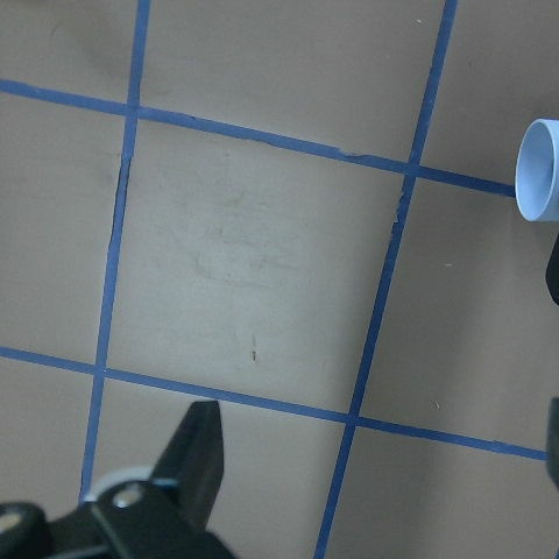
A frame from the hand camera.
Q1. lateral/vertical alignment correction for the cup located at (553,150)
Report lengths in m.
A1. Right: 0.124 metres; up: 0.079 metres.

Q2. Along the gripper's forward direction, how far do the fingertips have left to the cup located at (553,150) (m)?
A2. 0.232 metres.

